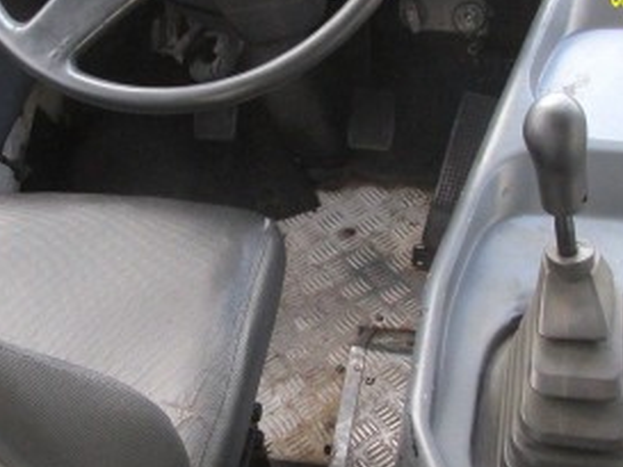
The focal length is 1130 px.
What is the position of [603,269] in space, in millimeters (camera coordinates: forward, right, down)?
(1032, 258, 32)

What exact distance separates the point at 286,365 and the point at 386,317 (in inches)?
7.5

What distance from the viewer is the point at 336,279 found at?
1.95 m

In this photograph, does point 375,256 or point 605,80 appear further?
point 375,256

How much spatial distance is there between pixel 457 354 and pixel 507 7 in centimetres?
106

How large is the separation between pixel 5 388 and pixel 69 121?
1.43 meters

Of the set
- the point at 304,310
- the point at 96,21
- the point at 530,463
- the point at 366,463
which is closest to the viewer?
the point at 530,463

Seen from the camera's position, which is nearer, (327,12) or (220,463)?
(220,463)

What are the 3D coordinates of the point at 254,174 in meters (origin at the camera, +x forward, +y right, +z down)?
(2.12, -0.11, -0.11)

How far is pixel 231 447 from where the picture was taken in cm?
118

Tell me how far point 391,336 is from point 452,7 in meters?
0.59

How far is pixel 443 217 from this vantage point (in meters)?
1.88

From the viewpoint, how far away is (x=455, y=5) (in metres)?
1.97

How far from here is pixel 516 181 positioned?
1283 millimetres

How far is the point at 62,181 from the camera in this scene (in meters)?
2.12

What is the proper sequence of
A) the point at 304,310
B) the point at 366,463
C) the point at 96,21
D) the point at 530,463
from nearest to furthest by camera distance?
1. the point at 530,463
2. the point at 96,21
3. the point at 366,463
4. the point at 304,310

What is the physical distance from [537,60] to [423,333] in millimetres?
424

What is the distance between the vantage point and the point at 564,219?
963 mm

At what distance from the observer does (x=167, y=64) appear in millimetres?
2235

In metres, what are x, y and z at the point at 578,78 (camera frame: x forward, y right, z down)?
(1.38, 0.32, -0.19)

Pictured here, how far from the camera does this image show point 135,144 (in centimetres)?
216

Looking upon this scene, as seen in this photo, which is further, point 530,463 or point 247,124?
point 247,124

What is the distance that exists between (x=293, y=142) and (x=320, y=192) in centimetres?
11
